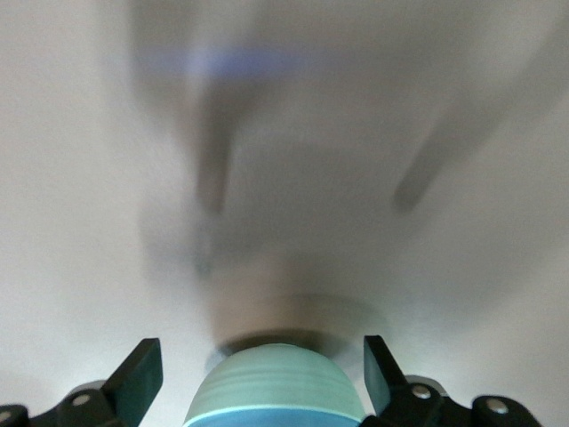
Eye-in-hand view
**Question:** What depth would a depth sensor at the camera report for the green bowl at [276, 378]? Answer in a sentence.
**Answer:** The green bowl sits about 176 millimetres away.

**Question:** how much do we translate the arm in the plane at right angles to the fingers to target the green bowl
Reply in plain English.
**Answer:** Needs 6 millimetres to the right and 25 millimetres down to point at the green bowl.

